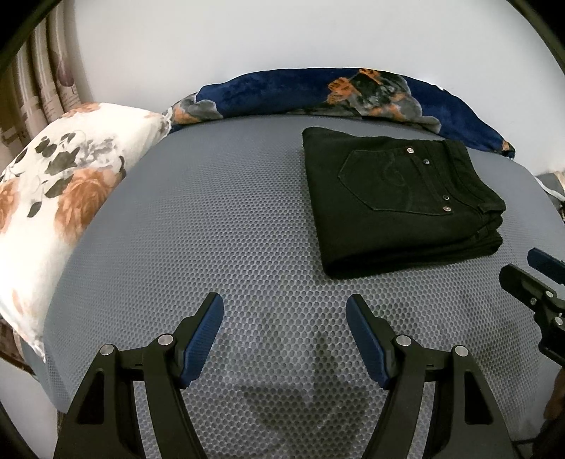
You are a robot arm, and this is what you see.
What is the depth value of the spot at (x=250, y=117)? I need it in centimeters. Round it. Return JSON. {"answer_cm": 45}
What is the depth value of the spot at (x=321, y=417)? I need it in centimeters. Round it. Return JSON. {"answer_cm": 12}
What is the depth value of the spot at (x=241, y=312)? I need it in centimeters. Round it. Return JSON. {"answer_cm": 18}
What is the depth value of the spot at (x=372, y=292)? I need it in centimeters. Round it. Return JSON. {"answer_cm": 18}
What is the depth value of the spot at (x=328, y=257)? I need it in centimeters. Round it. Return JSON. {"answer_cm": 18}
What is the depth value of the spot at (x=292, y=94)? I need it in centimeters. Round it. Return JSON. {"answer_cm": 40}
